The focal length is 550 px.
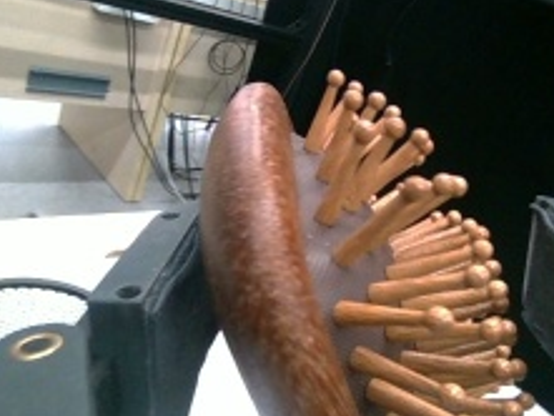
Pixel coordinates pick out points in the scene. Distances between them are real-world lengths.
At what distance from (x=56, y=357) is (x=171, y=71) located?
1625 mm

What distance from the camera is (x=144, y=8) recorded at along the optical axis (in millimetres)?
1127

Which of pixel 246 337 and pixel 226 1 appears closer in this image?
pixel 246 337

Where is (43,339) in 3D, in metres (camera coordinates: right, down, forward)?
(-0.028, 0.016, 0.069)

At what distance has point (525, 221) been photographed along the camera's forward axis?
122.8 centimetres

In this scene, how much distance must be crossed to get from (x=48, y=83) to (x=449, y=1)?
1050mm

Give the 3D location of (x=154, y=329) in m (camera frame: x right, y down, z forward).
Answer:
(-0.015, 0.015, 0.069)

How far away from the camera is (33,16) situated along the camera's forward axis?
1318 mm

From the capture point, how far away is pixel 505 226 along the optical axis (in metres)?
1.267

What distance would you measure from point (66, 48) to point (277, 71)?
0.537 m

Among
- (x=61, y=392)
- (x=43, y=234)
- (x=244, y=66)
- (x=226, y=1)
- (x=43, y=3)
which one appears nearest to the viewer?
(x=61, y=392)

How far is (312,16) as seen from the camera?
1.411 metres

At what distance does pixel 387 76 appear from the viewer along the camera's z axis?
1510 mm

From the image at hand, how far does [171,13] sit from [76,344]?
3.962 feet

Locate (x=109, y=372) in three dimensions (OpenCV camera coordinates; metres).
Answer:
(-0.021, 0.020, 0.069)

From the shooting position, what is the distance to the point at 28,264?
441 mm

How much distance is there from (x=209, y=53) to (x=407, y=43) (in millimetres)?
594

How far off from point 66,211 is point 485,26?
4.093 feet

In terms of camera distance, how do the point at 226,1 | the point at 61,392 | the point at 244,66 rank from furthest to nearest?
the point at 244,66 → the point at 226,1 → the point at 61,392

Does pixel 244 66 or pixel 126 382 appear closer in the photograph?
pixel 126 382

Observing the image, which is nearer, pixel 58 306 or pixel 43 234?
pixel 58 306

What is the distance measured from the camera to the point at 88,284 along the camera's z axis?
0.435m

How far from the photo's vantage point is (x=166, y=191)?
6.050 feet
